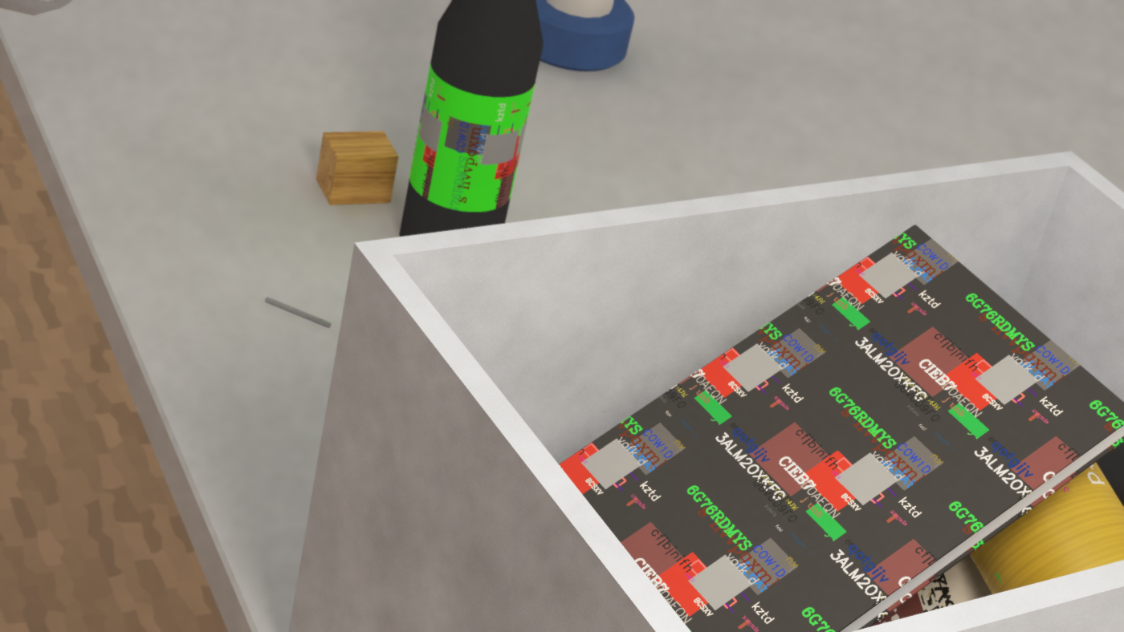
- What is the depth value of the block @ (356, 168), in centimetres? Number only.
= 125.9
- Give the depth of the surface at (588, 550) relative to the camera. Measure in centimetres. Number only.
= 70.6
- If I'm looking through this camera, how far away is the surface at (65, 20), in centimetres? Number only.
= 139.3
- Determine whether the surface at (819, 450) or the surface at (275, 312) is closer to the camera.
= surface at (819, 450)
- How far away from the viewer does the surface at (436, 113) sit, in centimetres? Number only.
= 119.1
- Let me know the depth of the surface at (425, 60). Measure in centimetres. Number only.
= 144.6
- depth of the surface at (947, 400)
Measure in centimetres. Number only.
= 80.4
